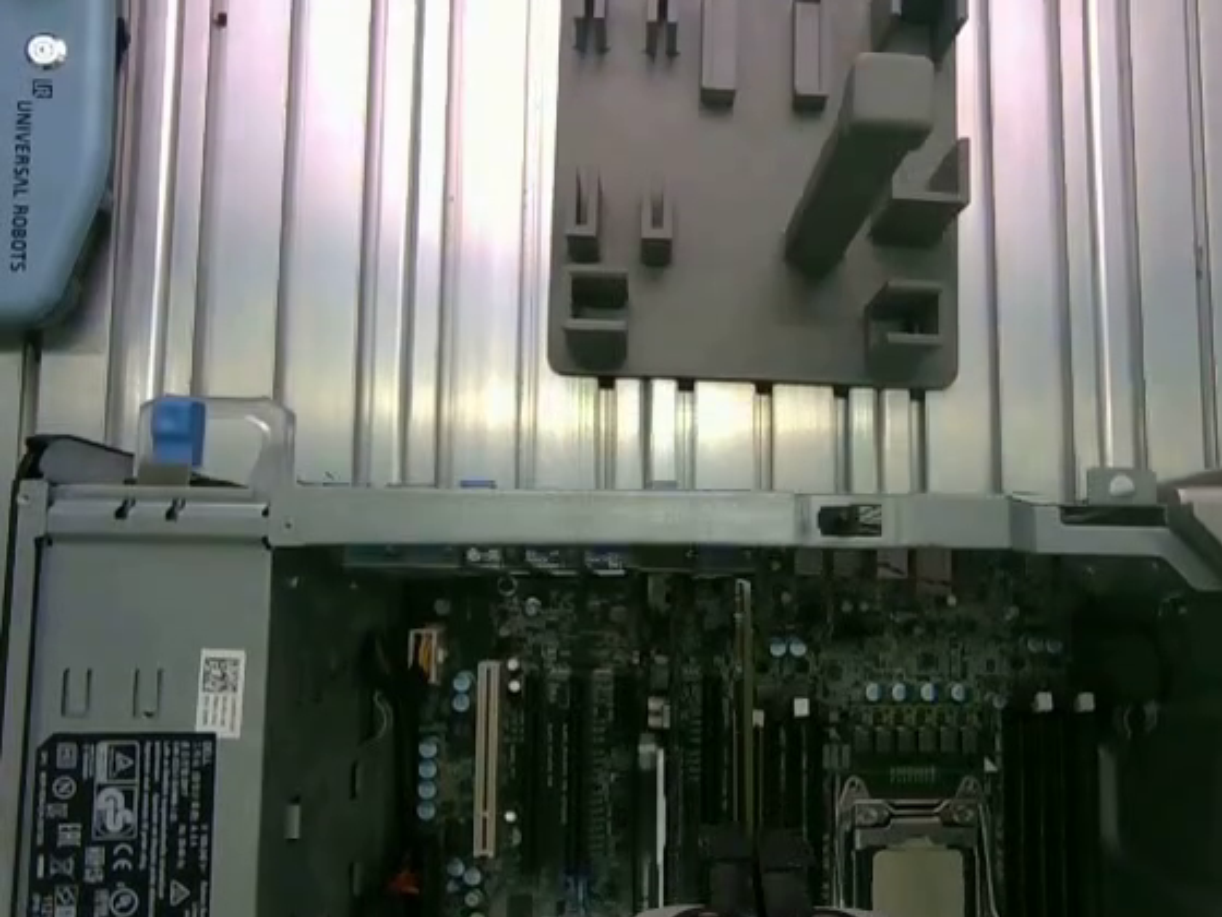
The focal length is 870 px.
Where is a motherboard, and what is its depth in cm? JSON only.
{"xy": [623, 708], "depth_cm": 40.0}
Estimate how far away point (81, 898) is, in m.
0.243
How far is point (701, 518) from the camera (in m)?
0.260
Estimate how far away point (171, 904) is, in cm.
24.5
